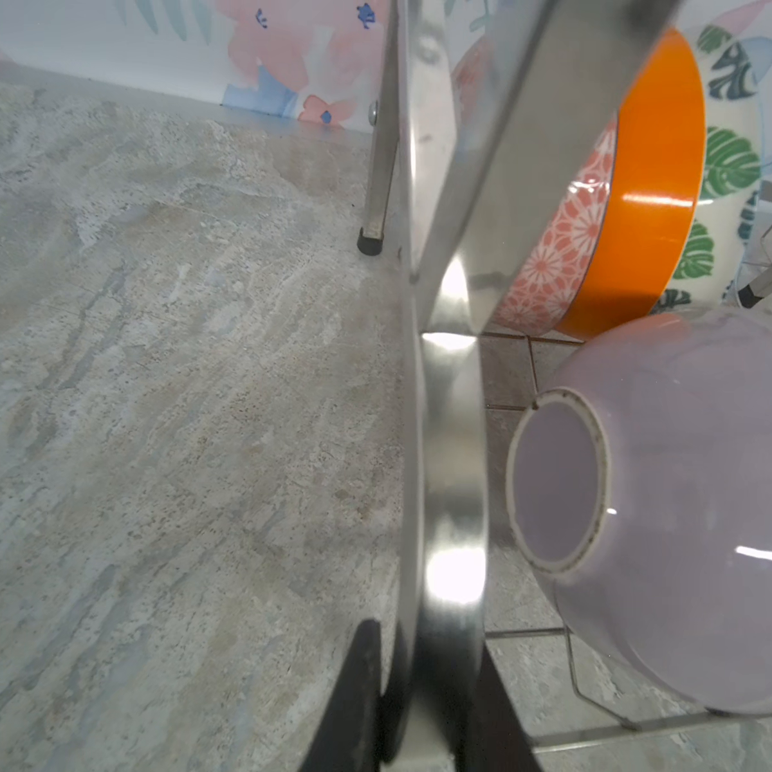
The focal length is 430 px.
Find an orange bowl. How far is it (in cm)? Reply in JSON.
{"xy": [653, 200], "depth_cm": 14.1}
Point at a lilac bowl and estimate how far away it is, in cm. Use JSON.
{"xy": [754, 500], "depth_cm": 9.3}
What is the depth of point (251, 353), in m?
0.23
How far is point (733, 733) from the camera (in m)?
0.21
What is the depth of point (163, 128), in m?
0.28
